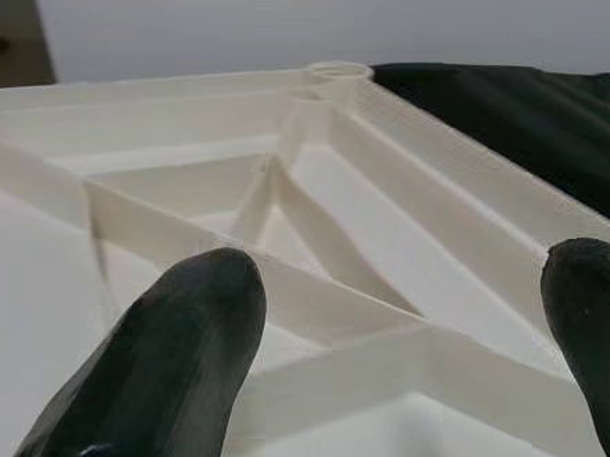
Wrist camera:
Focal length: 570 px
The camera is separated from pixel (591, 402) by 8.5 centimeters.
The camera is separated from pixel (300, 110) by 38.8 centimeters.
The camera is separated from pixel (159, 282) by 8.5 centimeters.
